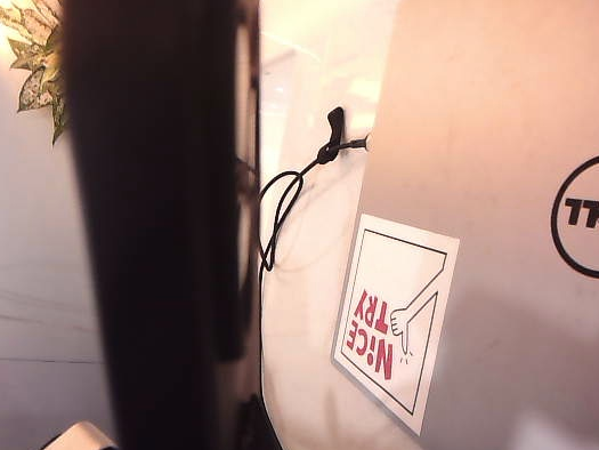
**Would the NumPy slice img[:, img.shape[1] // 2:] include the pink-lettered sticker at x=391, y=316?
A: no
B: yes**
B

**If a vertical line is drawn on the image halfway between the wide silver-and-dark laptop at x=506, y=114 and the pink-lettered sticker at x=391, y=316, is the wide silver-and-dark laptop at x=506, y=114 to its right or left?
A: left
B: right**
B

